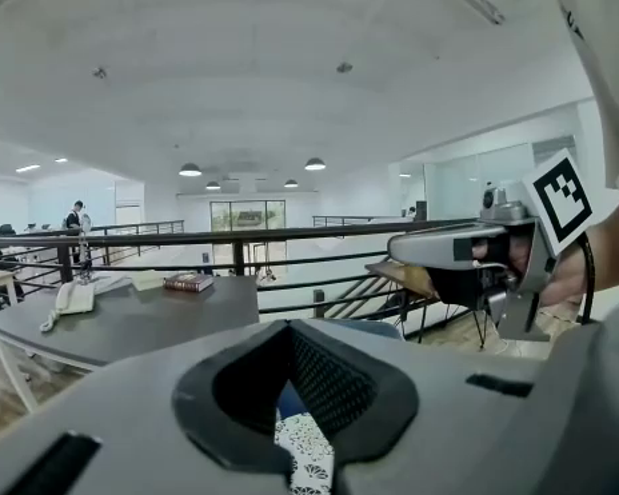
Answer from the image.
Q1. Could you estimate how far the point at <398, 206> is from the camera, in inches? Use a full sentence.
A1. Seen from the camera, the point at <398, 206> lies at a depth of 170.7in.

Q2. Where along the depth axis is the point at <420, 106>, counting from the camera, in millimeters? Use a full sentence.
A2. From the viewpoint of this photo, the point at <420, 106> is 2728mm away.

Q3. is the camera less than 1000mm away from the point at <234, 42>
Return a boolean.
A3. false

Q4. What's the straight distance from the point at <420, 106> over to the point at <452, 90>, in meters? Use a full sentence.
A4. Measured point to point, the point at <420, 106> and the point at <452, 90> are 0.665m apart.

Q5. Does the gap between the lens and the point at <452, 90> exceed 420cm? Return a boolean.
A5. false

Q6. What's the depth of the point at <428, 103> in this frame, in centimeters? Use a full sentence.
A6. Relative to the camera, the point at <428, 103> sits at a depth of 256.7cm.

